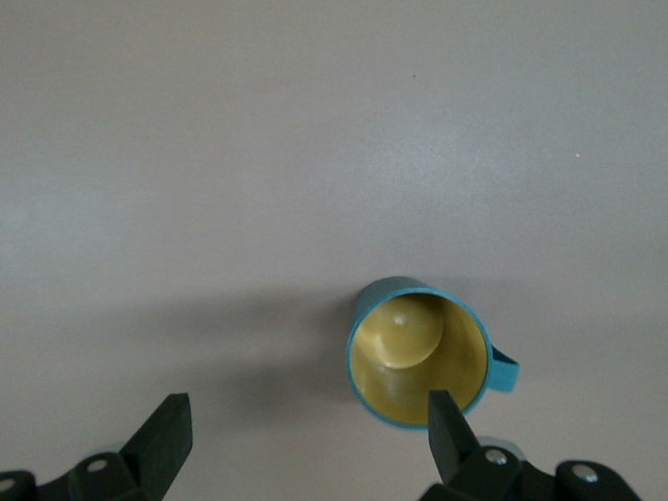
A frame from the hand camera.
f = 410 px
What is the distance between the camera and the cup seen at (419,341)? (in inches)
Depth: 12.0 inches.
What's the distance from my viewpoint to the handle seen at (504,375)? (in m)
Approximately 0.239 meters.
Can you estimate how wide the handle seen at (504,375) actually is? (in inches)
0.6 inches
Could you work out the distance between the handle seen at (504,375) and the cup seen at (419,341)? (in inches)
That's roughly 3.0 inches.
